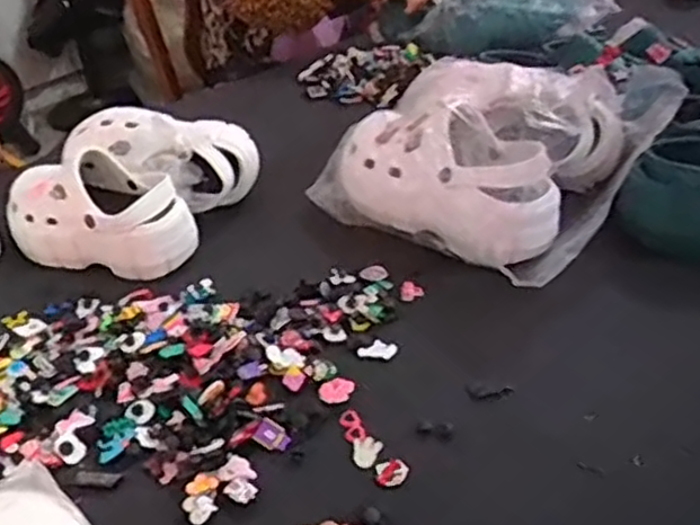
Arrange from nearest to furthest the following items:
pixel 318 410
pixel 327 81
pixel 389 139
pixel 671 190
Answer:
pixel 318 410 < pixel 671 190 < pixel 389 139 < pixel 327 81

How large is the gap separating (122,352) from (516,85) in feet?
1.57

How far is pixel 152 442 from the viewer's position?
62.0 cm

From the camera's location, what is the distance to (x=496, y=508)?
76.3cm

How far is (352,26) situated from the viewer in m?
1.62

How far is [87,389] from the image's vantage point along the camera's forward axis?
69.1 cm

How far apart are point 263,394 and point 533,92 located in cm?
40.6

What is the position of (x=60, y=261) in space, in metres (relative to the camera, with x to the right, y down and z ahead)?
(-0.324, -0.001, 0.849)

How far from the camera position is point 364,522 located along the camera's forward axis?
21.45 inches

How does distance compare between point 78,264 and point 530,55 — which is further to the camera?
point 530,55

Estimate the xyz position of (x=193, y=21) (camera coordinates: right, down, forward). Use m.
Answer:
(-0.348, -0.533, 1.711)

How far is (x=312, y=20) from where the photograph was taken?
4.434 ft

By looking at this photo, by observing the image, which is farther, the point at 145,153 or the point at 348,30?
the point at 348,30

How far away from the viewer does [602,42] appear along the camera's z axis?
103.2 cm

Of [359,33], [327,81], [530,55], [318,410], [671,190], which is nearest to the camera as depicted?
[318,410]

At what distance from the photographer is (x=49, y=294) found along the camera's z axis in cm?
81.3

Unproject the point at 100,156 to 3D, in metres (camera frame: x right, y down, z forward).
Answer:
(-0.278, -0.119, 0.852)

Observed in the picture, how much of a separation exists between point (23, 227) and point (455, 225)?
488 millimetres

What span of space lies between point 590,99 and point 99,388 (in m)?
0.57

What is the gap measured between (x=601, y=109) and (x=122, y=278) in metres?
0.54

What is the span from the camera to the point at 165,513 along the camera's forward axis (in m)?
0.56

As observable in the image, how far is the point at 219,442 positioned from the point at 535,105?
437 millimetres

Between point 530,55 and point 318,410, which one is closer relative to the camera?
point 318,410
